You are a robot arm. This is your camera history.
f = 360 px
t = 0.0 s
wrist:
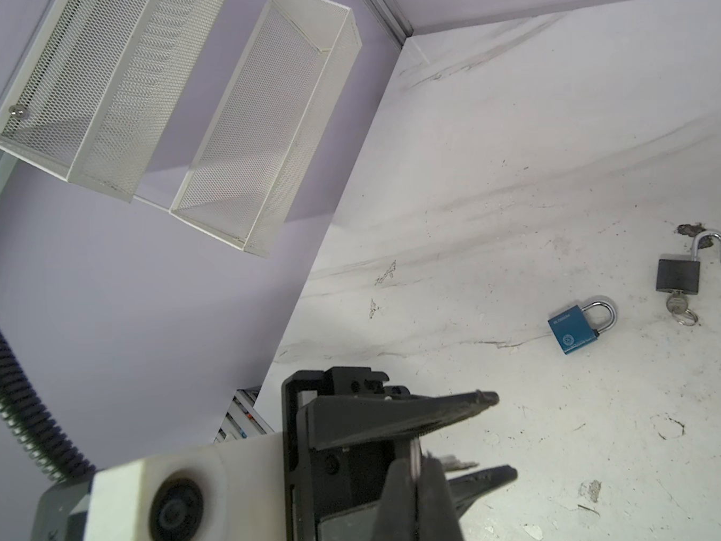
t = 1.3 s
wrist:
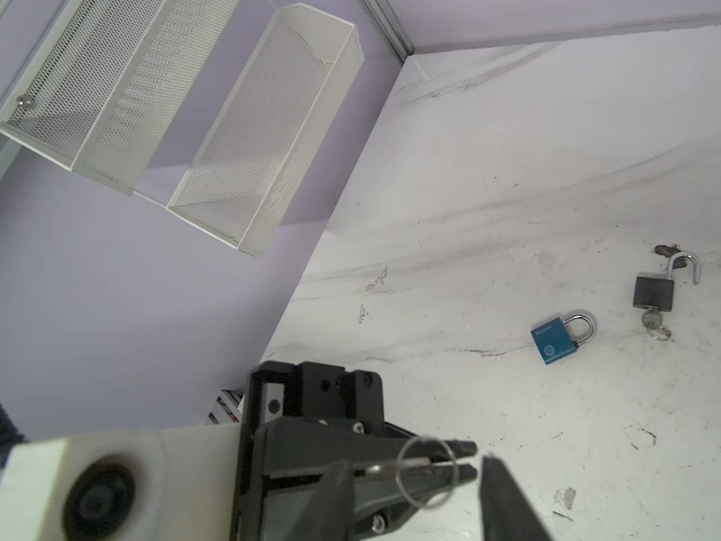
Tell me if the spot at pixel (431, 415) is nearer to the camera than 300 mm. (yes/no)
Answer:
no
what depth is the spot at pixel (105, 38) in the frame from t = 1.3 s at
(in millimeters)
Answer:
The camera is 452 mm from the spot at pixel (105, 38) in the frame from t = 1.3 s.
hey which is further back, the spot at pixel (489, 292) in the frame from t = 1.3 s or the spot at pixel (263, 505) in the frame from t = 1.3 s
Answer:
I think the spot at pixel (489, 292) in the frame from t = 1.3 s.
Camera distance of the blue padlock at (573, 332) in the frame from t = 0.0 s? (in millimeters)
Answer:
It's roughly 337 mm from the lens.
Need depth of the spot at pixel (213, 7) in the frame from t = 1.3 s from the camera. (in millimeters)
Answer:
Somewhere near 419 mm.
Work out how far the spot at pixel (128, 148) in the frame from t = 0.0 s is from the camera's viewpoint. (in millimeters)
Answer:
About 384 mm.
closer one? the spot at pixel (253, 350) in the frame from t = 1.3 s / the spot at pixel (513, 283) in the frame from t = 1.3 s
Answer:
The spot at pixel (513, 283) in the frame from t = 1.3 s is nearer the lens.
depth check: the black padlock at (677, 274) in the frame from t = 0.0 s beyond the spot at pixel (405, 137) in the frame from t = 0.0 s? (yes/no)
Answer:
no
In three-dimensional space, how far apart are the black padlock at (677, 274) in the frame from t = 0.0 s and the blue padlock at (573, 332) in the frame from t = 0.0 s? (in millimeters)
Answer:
About 104 mm.
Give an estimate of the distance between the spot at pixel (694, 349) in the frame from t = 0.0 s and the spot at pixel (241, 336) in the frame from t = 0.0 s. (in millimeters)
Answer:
About 637 mm apart.
